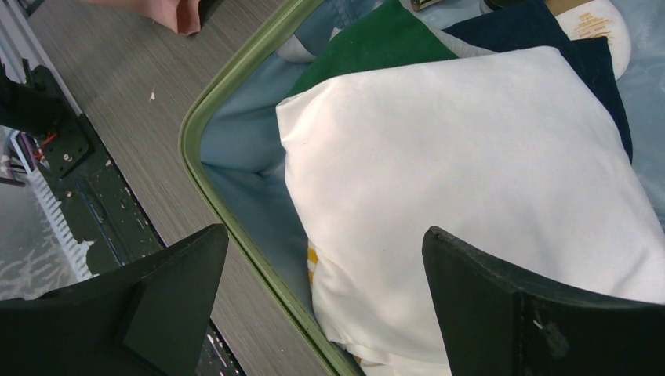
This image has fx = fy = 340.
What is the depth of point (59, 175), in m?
0.483
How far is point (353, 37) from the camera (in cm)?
28.6
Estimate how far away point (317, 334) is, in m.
0.237
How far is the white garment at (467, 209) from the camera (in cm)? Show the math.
Actual size ≈ 22.0 cm
Edge pixels: (312, 243), (633, 173)
Size in the image = √((633 - 312)² + (243 - 173)²) = 329 px
Depth = focal length · actual size / size in the image = 340 · 22.0 / 329 = 22.7 cm
